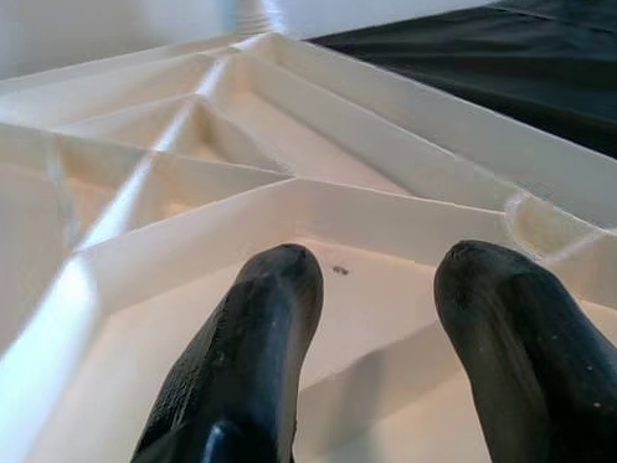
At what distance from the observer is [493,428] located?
0.07 metres

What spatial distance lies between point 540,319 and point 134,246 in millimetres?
139

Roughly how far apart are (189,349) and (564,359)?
4.8cm

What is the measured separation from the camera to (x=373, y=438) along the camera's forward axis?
0.13 meters

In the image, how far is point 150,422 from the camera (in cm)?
6.1

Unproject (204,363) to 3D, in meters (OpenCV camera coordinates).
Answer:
(-0.013, 0.016, 0.063)

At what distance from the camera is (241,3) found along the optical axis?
1.720 ft

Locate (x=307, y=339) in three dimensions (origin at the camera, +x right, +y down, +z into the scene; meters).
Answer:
(0.000, 0.018, 0.083)

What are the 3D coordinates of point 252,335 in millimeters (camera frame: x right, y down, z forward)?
(-7, 14, 66)

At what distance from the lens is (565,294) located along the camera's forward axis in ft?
0.22

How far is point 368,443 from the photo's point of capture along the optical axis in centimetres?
12.7

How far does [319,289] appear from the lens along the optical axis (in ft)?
0.31

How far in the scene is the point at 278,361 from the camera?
0.07m

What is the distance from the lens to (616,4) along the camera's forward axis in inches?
30.77
